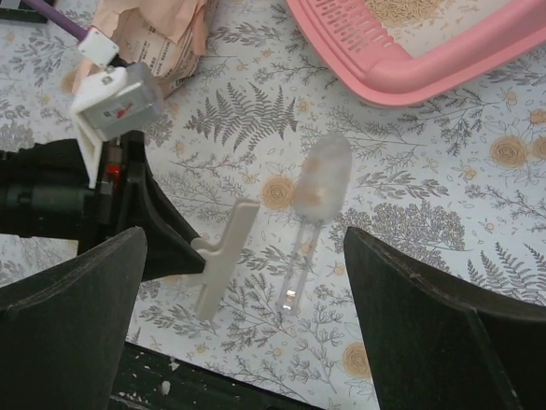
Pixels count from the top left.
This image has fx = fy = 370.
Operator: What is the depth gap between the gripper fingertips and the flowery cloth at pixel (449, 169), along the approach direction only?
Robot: 8.8 in.
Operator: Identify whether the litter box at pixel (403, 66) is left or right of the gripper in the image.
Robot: Right.
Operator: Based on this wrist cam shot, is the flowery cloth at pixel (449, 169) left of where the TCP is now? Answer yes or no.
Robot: No.
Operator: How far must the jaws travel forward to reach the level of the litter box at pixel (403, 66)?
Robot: 10.0 in.
